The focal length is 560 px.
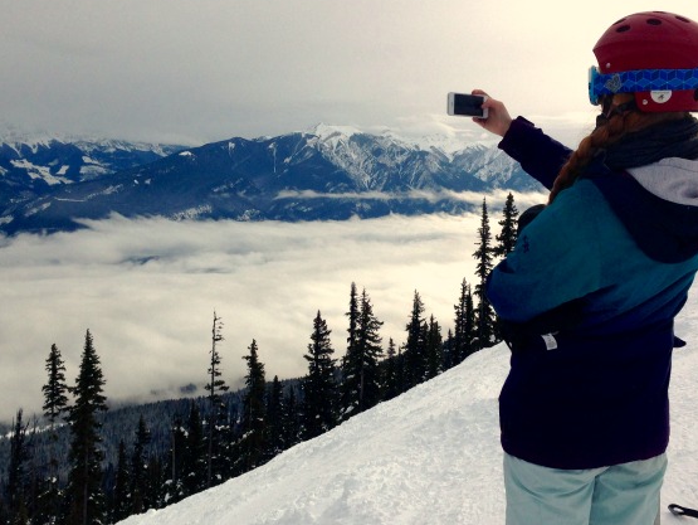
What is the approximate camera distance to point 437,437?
727 centimetres

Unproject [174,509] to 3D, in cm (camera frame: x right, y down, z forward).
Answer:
(-297, 419, 1018)

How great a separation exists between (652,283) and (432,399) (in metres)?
8.58

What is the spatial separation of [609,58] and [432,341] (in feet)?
170

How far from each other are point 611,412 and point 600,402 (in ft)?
0.25

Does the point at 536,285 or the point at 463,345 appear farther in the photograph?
the point at 463,345

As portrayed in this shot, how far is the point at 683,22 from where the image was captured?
2151mm

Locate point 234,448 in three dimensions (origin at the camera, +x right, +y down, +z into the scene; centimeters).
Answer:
(-992, 1623, 5150)

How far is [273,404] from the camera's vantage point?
6293 centimetres

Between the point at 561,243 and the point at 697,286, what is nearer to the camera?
the point at 561,243

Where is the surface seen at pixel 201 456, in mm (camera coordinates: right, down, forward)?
(-12931, 17063, 52280)

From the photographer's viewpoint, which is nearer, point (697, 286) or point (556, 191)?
point (556, 191)

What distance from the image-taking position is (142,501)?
54.8 m

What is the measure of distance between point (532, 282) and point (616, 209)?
1.29 ft

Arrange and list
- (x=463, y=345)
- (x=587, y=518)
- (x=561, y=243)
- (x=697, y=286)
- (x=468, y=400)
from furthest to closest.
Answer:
1. (x=463, y=345)
2. (x=697, y=286)
3. (x=468, y=400)
4. (x=587, y=518)
5. (x=561, y=243)

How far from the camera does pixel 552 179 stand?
3.07m

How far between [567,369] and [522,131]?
1.52 metres

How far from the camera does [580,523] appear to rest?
7.82 ft

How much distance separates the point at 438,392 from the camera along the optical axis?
11219 mm

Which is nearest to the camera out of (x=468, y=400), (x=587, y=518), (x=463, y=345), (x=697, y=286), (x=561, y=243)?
(x=561, y=243)

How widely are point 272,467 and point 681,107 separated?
10.1 m

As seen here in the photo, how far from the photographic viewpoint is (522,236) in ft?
6.95

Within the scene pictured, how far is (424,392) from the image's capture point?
12.5 m
